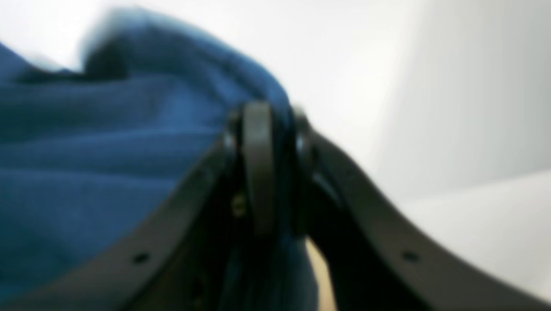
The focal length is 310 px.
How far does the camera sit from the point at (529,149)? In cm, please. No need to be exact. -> 22 centimetres
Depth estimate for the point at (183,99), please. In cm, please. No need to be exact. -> 17 centimetres
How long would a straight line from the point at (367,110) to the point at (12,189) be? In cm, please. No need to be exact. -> 20 centimetres
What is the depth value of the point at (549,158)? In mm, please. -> 222 millimetres
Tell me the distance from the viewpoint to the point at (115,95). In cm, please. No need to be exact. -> 17 centimetres
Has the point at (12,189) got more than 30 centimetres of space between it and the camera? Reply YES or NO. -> NO
